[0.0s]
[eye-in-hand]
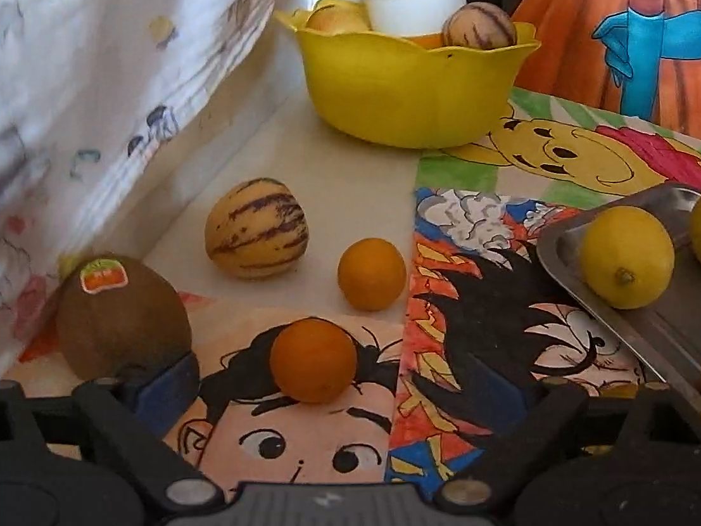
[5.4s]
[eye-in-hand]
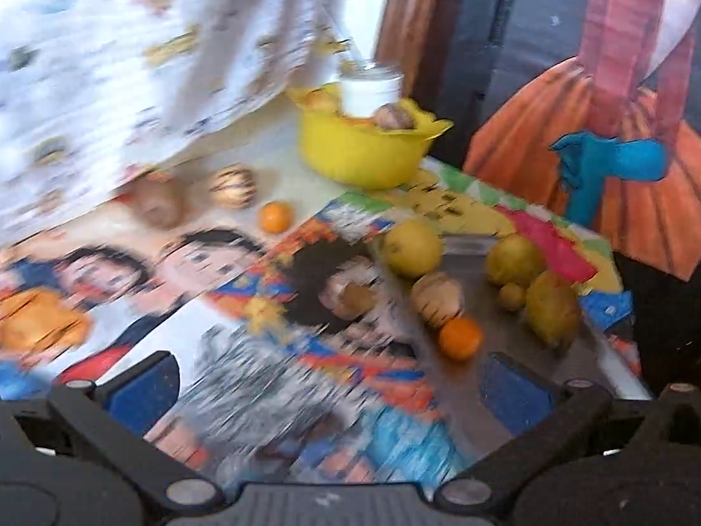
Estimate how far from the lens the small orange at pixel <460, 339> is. That's 345 millimeters.
